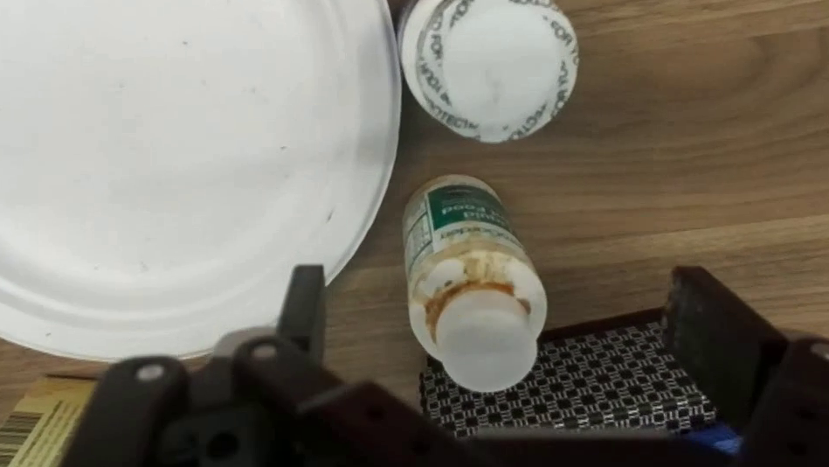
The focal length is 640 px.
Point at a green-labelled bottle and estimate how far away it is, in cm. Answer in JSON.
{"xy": [484, 258], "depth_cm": 18.9}
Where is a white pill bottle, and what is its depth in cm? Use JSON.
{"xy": [495, 57], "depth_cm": 15.8}
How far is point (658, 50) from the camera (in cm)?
24.1
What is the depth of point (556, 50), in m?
0.158
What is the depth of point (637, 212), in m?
0.265
